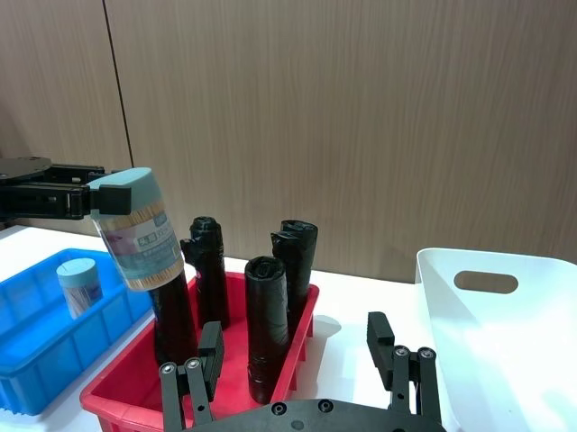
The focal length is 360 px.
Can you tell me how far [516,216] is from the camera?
1.672 feet

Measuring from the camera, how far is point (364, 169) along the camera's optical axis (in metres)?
0.56

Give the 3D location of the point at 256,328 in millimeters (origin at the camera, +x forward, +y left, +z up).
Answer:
(344, 30, -109)

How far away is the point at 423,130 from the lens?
0.51 metres

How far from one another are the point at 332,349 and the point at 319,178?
0.27 metres

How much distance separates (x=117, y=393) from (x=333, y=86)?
0.47 m

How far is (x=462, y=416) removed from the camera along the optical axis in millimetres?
370

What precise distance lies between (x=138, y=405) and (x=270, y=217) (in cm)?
35.5

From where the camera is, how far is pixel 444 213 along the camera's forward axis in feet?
1.78

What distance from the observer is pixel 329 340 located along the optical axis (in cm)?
47.8

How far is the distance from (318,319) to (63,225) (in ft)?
2.10

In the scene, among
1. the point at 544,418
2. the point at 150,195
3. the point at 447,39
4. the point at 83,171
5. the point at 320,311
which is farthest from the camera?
the point at 320,311

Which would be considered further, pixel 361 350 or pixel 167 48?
pixel 167 48

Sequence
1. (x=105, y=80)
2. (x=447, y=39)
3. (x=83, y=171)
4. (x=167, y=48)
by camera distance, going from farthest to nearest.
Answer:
1. (x=105, y=80)
2. (x=167, y=48)
3. (x=447, y=39)
4. (x=83, y=171)

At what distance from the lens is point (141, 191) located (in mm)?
236

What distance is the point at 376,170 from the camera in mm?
550

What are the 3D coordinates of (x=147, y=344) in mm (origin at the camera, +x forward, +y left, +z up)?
(385, 152, -140)

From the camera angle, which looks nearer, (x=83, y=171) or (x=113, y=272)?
(x=83, y=171)

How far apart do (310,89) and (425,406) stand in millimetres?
494

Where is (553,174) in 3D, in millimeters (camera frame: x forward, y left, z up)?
(474, -359, 57)

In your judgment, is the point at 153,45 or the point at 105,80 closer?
the point at 153,45

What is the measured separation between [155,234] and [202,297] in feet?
0.78

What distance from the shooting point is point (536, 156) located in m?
0.47
